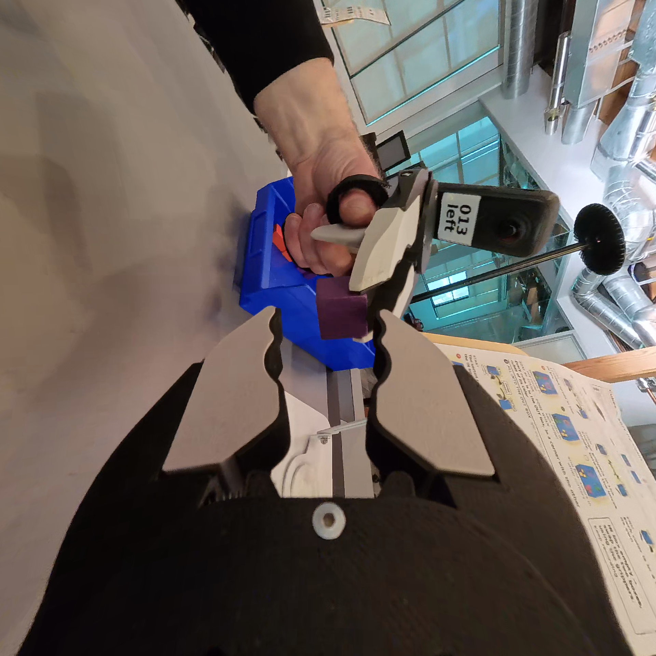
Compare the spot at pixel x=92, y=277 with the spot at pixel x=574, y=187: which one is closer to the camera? spot at pixel x=92, y=277
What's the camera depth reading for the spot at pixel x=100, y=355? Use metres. 0.20
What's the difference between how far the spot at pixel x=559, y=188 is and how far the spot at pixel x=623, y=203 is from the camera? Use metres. 0.58
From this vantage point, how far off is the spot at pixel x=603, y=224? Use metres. 1.44
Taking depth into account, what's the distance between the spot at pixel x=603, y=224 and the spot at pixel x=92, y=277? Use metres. 2.10
